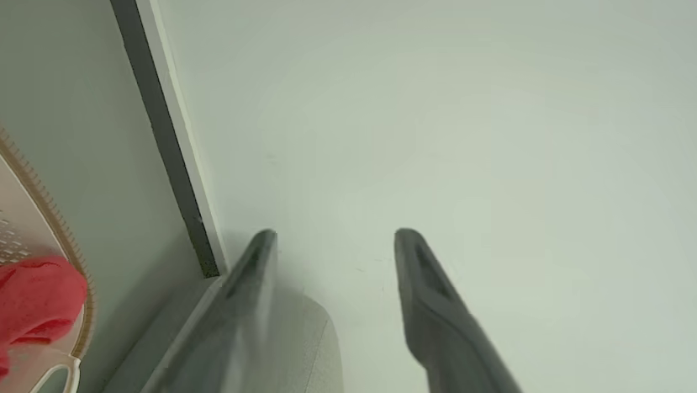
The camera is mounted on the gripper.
If I'm looking through this camera, how far away is pixel [8, 200] in centimetres?
Looks like 30.7 cm.

Please determine whether pixel [346, 116] is closer to the camera than pixel [50, 378]. True or false?
False.

Distance from pixel [78, 265] to pixel [505, 82] in centimetres?
About 50.4 cm.

Looking at this photo, would you say pixel [78, 265] is nearer to the camera than pixel [40, 29]? True or false?
True.

I'd like the distance from the camera to pixel [505, 82]. [centimetres]
It's roughly 50.8 cm from the lens.

how far apart pixel [663, 81] and pixel [346, 116]
[centimetres]
roughly 37.5 cm

What depth does the camera see pixel [663, 81] at in centimetres?
Maybe 47.4 cm.

Using depth, how far is pixel [40, 29] from pixel [8, 200] in centimetres?
It comes to 24.2 cm.

